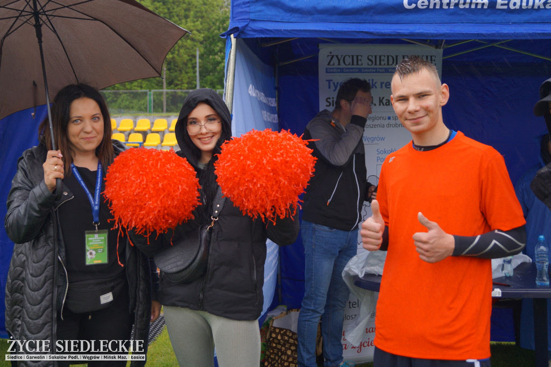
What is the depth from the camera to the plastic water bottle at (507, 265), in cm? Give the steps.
Edge pixels: (506, 257), (507, 276)
Real size parallel to the image plane ~ 14.9 cm
Apparent size = sqrt((507 - 506)**2 + (276 - 257)**2) = 19 px
Focal length ~ 450 px
Depth = focal length * real size / apparent size = 450 * 14.9 / 19 = 352.9 cm
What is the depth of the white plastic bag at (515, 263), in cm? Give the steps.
Edge pixels: (491, 270), (531, 258)
Real size parallel to the image plane ~ 31.4 cm
Apparent size = sqrt((531 - 491)**2 + (270 - 258)**2) = 42 px
Depth = focal length * real size / apparent size = 450 * 31.4 / 42 = 336.4 cm
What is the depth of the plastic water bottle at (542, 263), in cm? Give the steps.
Edge pixels: (541, 235), (542, 285)
Real size parallel to the image plane ~ 37.8 cm
Apparent size = sqrt((542 - 541)**2 + (285 - 235)**2) = 50 px
Depth = focal length * real size / apparent size = 450 * 37.8 / 50 = 340.2 cm
